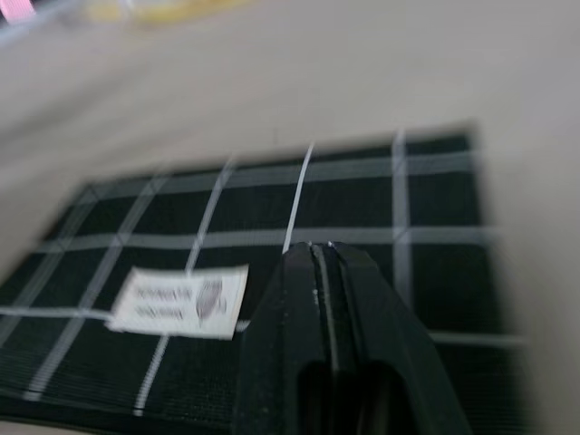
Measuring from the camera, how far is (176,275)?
0.149 m

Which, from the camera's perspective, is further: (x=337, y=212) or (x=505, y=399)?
(x=337, y=212)

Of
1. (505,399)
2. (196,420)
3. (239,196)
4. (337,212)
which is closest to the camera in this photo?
(505,399)

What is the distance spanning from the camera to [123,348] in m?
0.136

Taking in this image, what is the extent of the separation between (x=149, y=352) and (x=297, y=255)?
8.4 centimetres

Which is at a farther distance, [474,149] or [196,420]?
[474,149]

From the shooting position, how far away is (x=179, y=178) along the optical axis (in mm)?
198

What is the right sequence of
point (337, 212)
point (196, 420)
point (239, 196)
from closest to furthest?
point (196, 420), point (337, 212), point (239, 196)

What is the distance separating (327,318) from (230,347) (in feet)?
0.219

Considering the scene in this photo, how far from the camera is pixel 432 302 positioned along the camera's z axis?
0.102 m

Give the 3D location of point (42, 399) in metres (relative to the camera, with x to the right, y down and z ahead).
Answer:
(-0.088, 0.066, 0.128)

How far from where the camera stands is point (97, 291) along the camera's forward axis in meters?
0.161

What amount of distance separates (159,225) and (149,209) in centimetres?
1.6

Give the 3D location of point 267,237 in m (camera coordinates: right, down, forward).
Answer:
(-0.007, 0.008, 0.137)

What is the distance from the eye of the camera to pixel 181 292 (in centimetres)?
14.0

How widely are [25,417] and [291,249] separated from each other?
0.122 m

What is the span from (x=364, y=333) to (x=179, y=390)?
8.0cm

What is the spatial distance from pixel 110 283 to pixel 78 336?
0.025 m

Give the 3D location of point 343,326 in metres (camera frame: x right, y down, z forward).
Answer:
(0.010, 0.019, 0.063)

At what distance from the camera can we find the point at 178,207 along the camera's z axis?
0.181 metres

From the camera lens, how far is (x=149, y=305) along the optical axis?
0.142 m

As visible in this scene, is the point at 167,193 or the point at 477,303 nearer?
the point at 477,303

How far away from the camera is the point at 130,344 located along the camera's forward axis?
0.441ft
